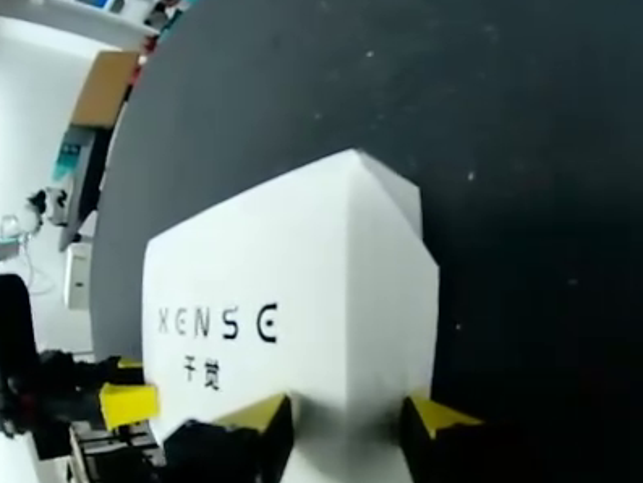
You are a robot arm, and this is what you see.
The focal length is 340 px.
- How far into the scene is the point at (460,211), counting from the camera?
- 13 centimeters
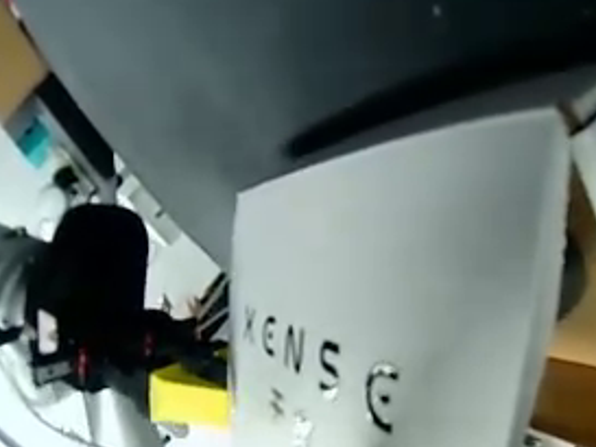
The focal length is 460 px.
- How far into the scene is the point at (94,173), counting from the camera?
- 130 centimeters
